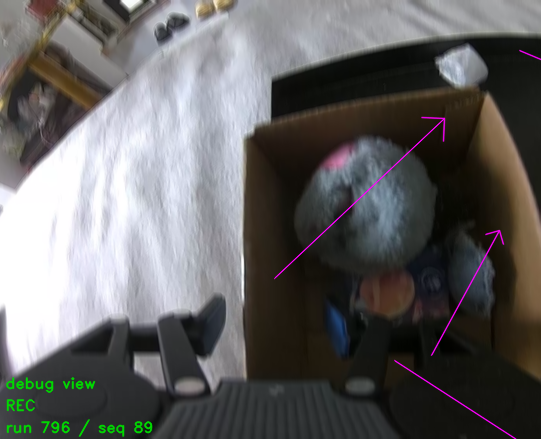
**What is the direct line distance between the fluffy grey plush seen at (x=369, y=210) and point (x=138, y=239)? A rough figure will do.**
296 millimetres.

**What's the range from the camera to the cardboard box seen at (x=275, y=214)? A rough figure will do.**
185 millimetres.

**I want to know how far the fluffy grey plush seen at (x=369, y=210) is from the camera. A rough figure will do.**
137 millimetres.

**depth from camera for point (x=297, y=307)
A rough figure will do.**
190 millimetres.

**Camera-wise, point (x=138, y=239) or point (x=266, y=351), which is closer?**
Point (x=266, y=351).

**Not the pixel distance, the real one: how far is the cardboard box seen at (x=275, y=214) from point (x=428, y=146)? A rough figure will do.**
114 millimetres.

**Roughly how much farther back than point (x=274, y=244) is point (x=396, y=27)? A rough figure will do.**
108 millimetres.

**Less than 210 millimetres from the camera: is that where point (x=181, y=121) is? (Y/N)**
N.

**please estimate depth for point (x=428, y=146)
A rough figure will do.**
171 millimetres.

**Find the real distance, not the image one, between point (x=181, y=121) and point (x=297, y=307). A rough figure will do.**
319 millimetres.

